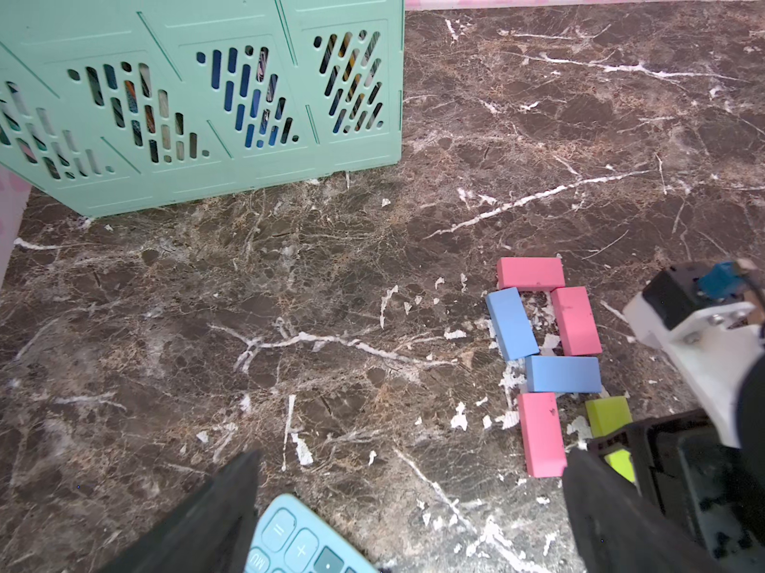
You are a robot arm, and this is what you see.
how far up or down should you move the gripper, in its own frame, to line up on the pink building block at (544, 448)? Down 14.0 cm
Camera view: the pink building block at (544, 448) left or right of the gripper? Right
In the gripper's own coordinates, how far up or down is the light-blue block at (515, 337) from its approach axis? Down 8.1 cm
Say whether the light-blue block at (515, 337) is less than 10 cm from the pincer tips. No
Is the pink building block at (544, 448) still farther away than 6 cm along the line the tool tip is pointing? Yes
